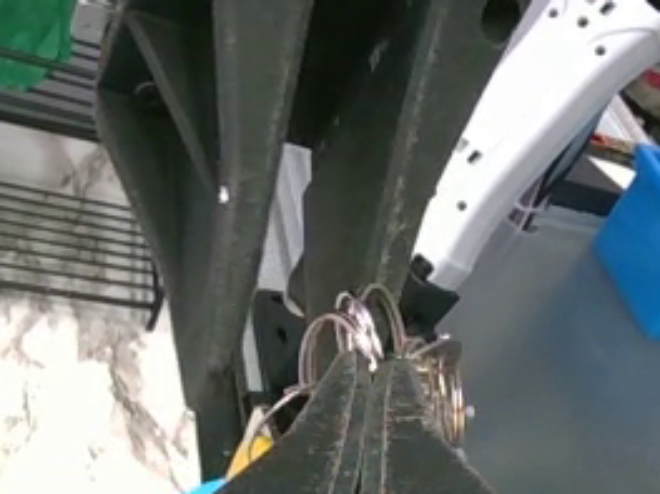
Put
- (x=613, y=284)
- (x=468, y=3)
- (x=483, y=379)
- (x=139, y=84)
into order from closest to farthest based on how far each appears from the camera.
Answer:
1. (x=468, y=3)
2. (x=139, y=84)
3. (x=483, y=379)
4. (x=613, y=284)

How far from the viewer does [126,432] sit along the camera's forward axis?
0.576 metres

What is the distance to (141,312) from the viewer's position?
650 mm

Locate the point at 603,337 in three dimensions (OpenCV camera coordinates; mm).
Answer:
(237, 78, 832)

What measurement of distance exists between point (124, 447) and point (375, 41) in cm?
41.6

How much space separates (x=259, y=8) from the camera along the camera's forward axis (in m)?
0.164

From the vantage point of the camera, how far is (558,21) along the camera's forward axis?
0.518 metres

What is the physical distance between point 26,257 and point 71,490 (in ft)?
0.579

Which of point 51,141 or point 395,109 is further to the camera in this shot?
point 51,141

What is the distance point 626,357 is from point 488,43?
2.273 ft

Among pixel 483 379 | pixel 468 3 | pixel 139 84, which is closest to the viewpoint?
pixel 468 3

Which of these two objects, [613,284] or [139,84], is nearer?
[139,84]

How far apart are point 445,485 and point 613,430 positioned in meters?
0.691

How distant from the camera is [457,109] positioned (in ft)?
0.589

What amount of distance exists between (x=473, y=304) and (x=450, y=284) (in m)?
0.256

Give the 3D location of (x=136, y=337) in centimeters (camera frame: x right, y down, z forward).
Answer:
(-12.1, 5.7, 63.4)

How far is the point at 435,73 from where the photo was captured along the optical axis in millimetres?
176

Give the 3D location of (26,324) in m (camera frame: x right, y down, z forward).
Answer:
(-0.181, 0.047, 0.608)

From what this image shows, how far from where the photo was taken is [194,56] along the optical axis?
194 mm

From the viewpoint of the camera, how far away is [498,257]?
2.823 ft

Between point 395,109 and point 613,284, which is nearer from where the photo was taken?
point 395,109

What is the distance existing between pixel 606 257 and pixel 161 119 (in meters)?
0.769

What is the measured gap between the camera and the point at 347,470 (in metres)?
0.098
